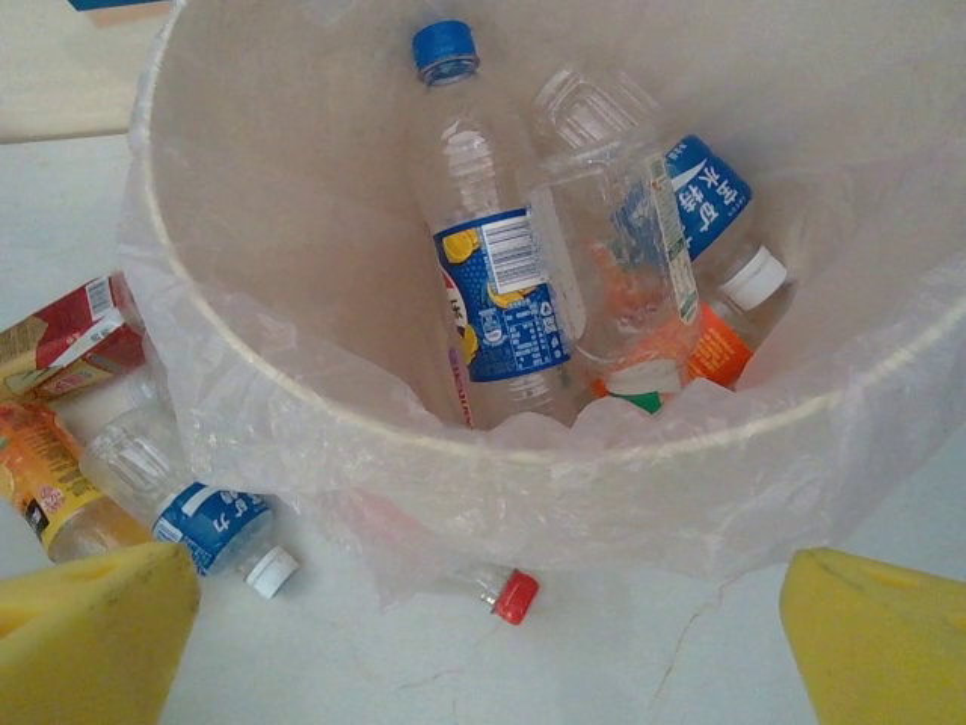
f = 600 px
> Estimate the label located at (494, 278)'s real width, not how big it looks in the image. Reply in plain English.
About 0.047m, judging by the image.
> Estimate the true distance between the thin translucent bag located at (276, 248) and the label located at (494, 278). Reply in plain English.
Close to 0.098m.
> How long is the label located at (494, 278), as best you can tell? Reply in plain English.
Somewhere around 0.075m.
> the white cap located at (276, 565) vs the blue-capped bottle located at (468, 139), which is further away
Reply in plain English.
The white cap is further.
